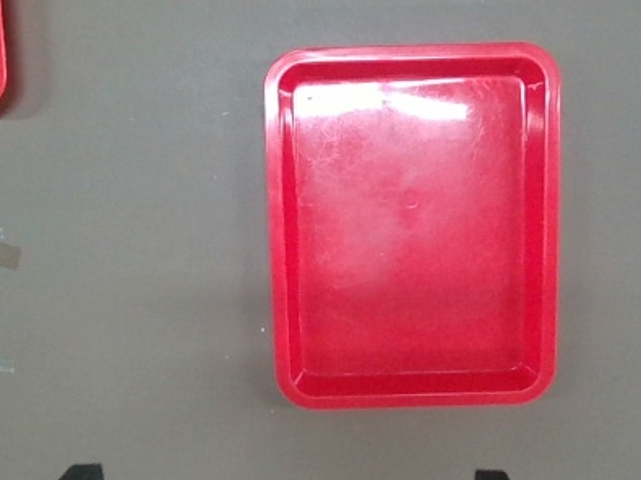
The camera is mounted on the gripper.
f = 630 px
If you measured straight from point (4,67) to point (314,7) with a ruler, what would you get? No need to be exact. 28 centimetres
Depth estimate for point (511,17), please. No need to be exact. 57 centimetres
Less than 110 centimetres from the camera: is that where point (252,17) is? yes
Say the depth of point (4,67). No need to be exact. 57 centimetres
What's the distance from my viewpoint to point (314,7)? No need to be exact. 58 centimetres
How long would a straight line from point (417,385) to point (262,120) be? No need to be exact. 29 centimetres
